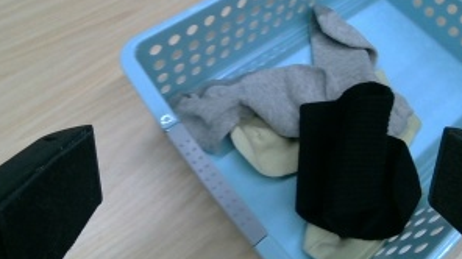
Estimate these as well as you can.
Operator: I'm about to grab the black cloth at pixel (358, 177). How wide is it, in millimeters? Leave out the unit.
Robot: 80
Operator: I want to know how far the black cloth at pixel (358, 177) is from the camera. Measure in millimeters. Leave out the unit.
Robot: 214
